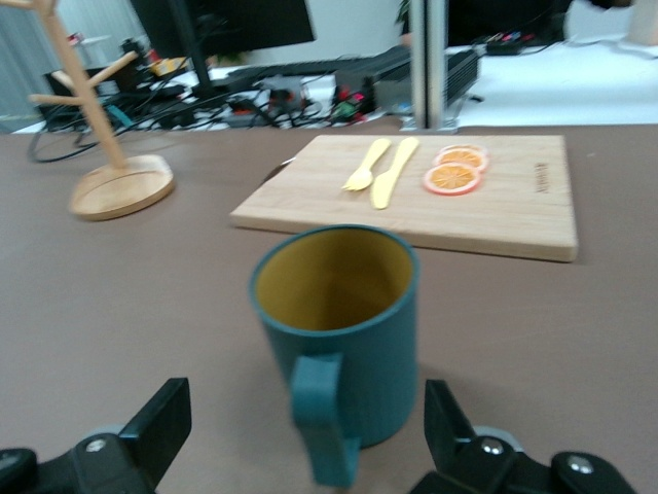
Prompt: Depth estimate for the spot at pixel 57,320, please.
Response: 0.35 meters

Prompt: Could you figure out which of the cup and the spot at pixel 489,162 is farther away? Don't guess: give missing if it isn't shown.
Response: The spot at pixel 489,162

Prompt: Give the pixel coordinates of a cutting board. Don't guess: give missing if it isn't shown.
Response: 431,197

